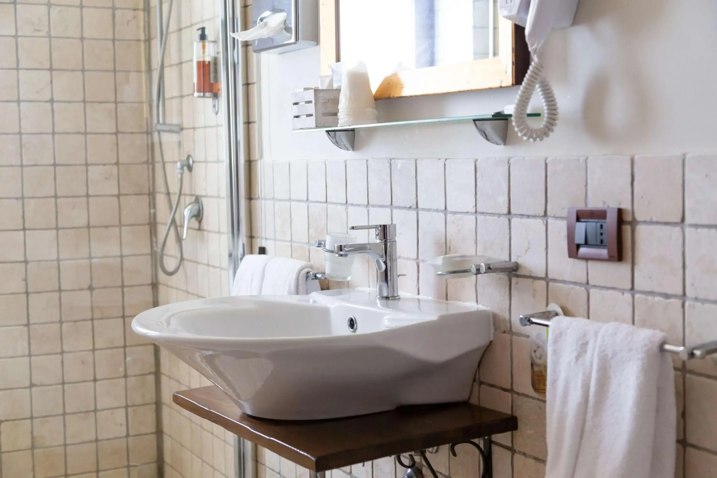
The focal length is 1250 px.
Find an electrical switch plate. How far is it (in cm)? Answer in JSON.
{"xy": [594, 234], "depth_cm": 201.8}
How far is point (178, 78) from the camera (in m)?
3.079
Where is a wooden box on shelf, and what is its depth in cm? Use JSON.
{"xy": [315, 108], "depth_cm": 253.1}
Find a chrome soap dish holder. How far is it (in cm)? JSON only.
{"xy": [469, 266], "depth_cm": 216.8}
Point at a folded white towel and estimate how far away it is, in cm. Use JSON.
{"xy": [288, 278], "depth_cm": 265.9}
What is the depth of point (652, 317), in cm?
196.2
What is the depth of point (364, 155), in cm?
253.0
